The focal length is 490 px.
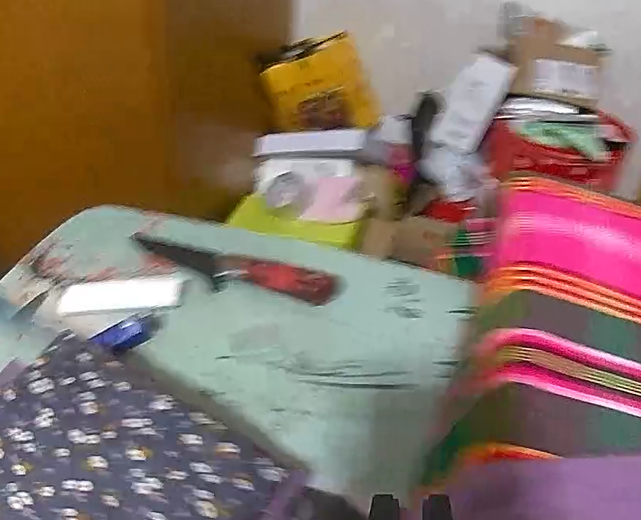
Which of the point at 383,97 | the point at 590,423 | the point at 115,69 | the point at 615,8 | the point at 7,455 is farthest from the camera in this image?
the point at 383,97

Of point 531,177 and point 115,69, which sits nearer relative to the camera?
point 531,177

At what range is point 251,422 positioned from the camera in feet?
1.115

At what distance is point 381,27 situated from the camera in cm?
111.8

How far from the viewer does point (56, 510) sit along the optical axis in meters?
0.210

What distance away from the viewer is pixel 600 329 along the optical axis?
24.0 centimetres

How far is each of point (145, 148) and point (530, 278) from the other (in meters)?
0.728

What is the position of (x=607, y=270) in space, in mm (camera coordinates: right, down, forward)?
(188, -1, 286)

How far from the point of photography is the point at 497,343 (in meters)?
0.240

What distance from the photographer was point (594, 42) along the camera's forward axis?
0.894 m

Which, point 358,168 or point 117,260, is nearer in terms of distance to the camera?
point 117,260

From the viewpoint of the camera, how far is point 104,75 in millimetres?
739

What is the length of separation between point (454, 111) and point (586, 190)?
2.300ft

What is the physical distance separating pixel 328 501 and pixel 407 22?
110.8 centimetres

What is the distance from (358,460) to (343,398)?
0.055 metres

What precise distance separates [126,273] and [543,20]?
953 millimetres

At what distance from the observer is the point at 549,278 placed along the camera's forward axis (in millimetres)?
276

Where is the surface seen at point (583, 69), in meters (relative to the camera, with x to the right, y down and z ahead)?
(0.522, -0.441, 0.890)

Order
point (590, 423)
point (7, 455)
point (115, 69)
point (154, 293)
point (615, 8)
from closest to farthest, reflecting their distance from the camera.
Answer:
point (590, 423)
point (7, 455)
point (154, 293)
point (115, 69)
point (615, 8)

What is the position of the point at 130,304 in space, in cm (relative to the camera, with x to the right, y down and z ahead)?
(-17.8, 3.3, 43.4)

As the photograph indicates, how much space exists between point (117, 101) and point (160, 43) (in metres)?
0.123

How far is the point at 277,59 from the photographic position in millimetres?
1094

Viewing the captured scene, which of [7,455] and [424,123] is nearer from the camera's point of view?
[7,455]
